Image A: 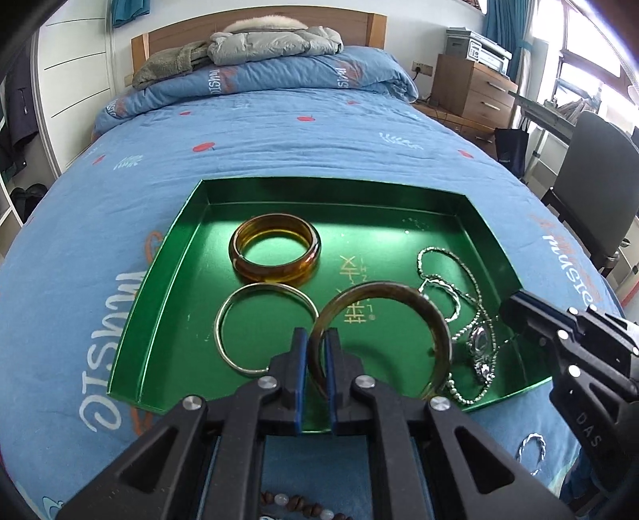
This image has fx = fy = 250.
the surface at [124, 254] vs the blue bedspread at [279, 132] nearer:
the surface at [124, 254]
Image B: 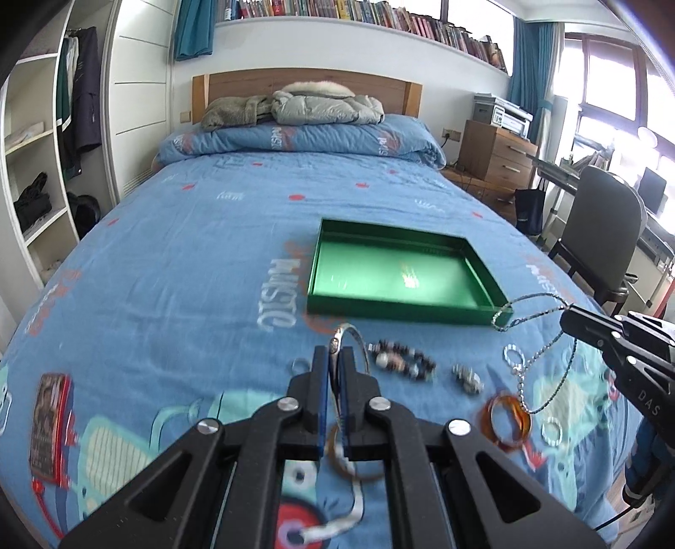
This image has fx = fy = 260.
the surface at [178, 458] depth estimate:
4.6 centimeters
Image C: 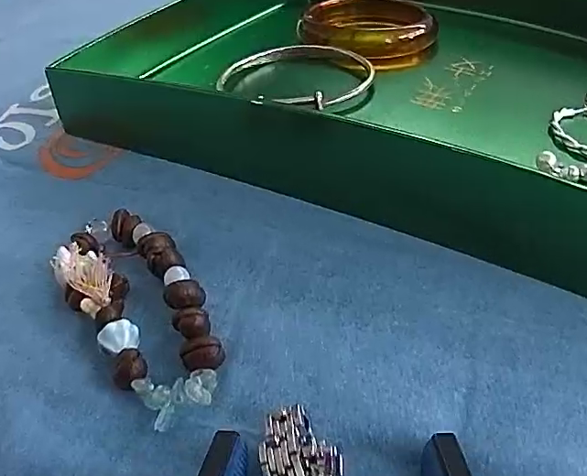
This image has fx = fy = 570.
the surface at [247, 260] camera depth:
17.1 centimeters
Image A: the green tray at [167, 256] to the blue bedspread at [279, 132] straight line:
35.6 centimeters
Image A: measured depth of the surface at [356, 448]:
11.3 centimeters
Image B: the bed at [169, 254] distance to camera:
40.6 centimeters
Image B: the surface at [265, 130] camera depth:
107.8 centimeters
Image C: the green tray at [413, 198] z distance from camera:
16.2 centimeters
